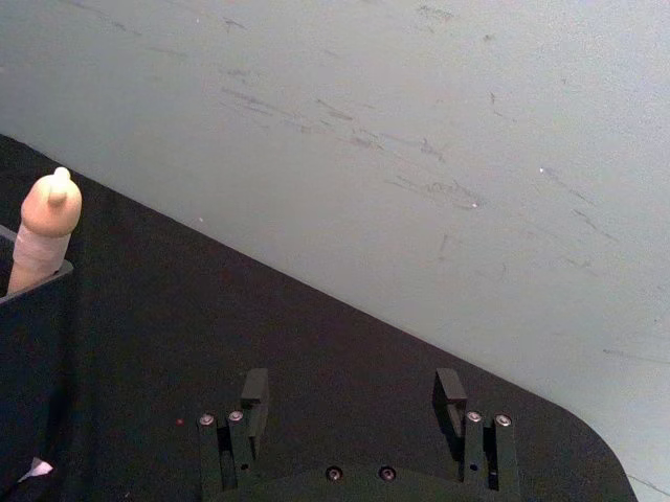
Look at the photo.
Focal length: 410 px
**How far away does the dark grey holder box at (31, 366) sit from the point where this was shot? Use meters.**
0.17 meters

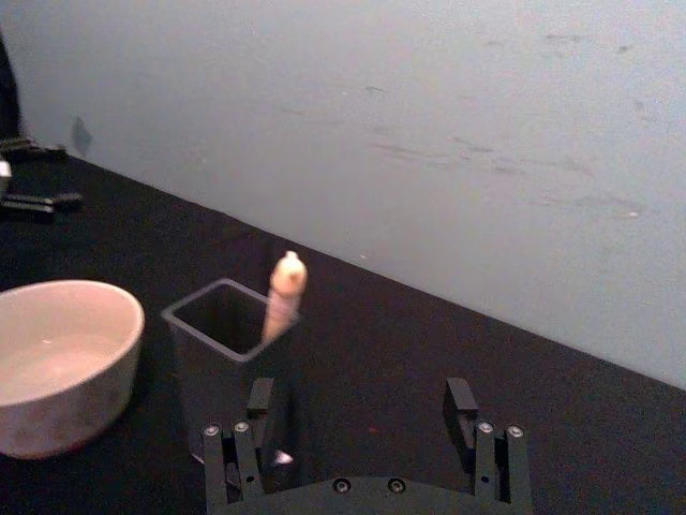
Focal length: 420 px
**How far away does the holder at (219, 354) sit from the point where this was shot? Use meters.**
0.22 meters

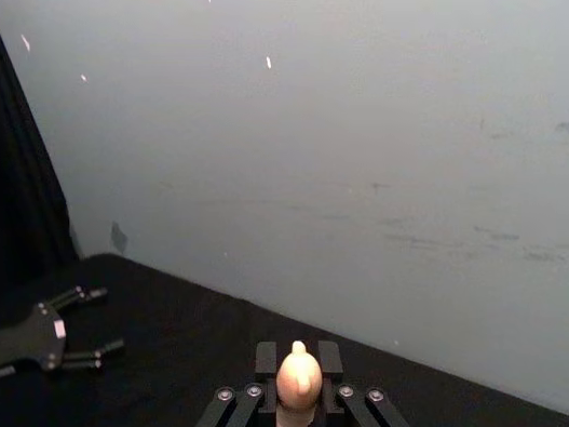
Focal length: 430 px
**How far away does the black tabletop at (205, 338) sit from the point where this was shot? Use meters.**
0.60 meters

